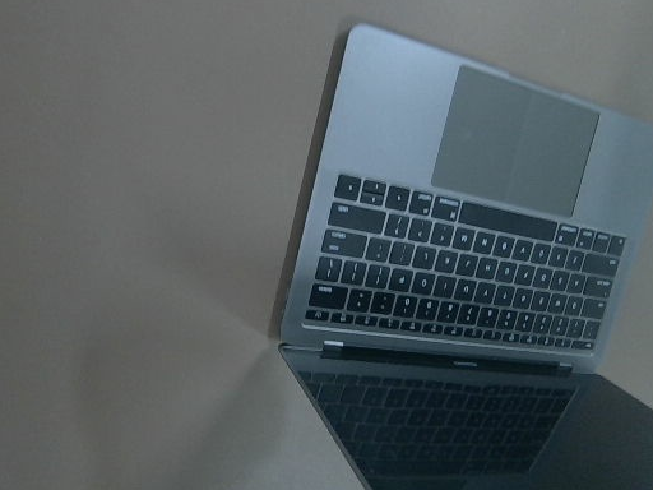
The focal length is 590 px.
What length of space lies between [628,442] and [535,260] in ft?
0.46

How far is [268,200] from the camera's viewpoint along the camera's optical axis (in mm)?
376

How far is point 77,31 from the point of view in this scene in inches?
12.26

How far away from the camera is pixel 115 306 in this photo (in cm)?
35.1

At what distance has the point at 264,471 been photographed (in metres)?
0.42

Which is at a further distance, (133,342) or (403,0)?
(403,0)

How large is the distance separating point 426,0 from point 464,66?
0.167ft

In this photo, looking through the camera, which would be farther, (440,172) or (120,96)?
(440,172)

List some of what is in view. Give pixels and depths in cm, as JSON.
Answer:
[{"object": "laptop", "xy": [459, 225], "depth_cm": 43.3}]

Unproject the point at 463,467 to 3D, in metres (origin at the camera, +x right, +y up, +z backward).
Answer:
(0.071, -0.115, -0.309)

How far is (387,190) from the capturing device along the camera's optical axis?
40.1 centimetres

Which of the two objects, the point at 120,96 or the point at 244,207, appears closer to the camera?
the point at 120,96

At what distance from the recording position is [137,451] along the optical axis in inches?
14.78

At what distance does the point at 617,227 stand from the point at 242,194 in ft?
1.06

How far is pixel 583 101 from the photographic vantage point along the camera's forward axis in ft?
1.50

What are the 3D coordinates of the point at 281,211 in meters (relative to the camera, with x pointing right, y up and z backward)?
(-0.029, 0.022, -0.381)

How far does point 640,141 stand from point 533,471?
30.0 centimetres

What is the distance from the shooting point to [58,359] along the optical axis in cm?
34.3
